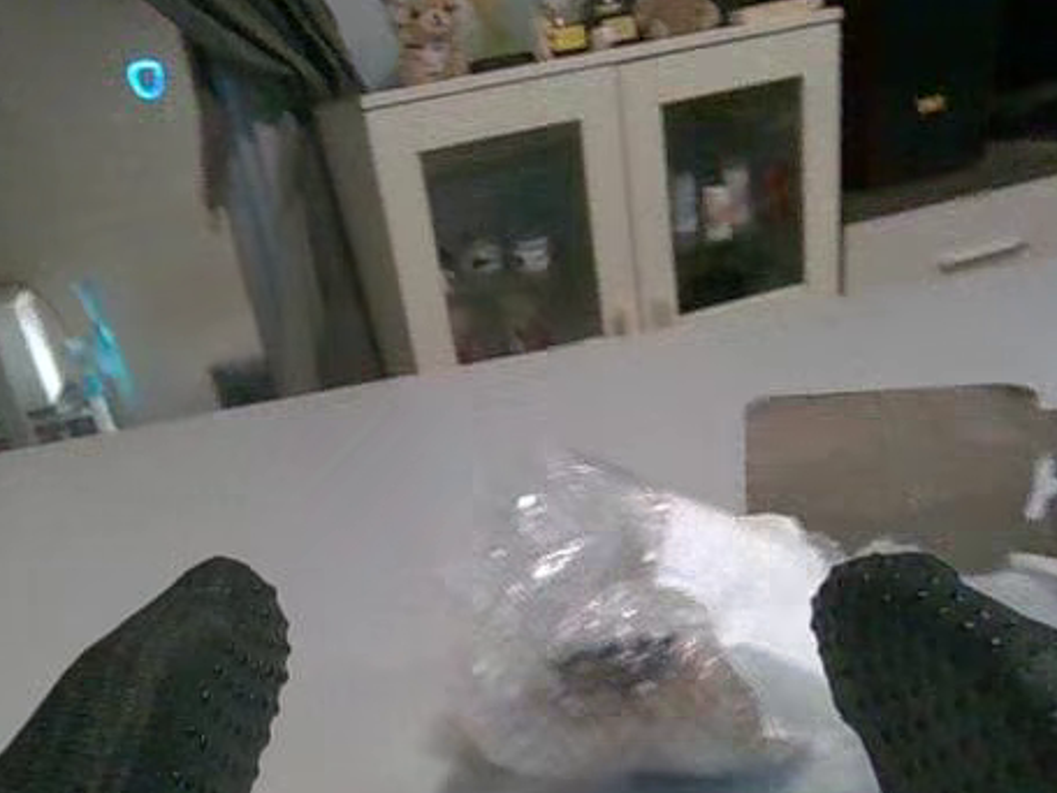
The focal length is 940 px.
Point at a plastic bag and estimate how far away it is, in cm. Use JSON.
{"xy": [640, 645], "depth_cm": 19.6}
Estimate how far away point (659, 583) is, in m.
0.199
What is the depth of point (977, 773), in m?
0.075
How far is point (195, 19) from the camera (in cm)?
126.7
